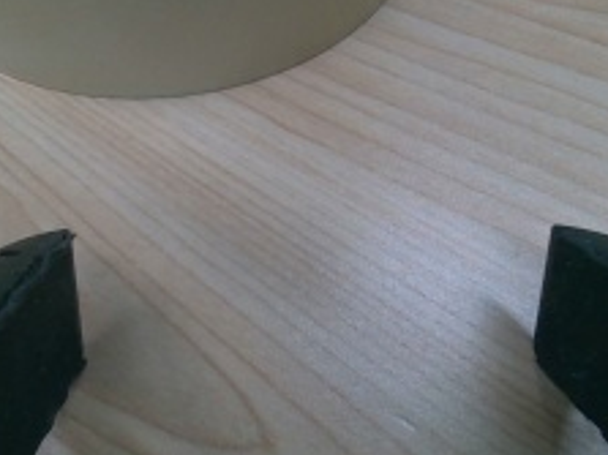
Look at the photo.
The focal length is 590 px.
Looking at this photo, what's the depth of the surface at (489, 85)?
About 132 mm.
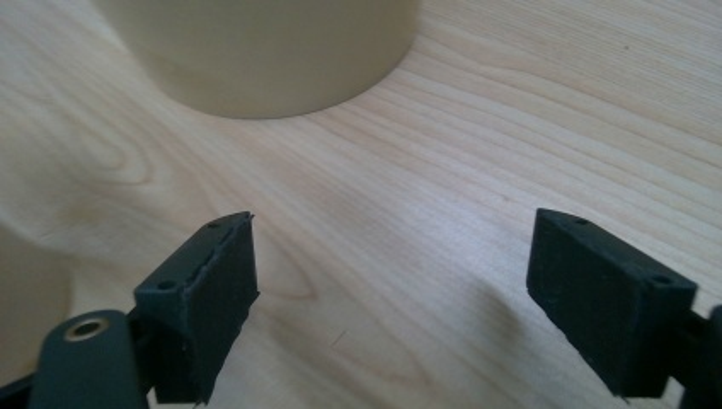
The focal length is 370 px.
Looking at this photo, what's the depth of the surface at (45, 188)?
About 134 mm.
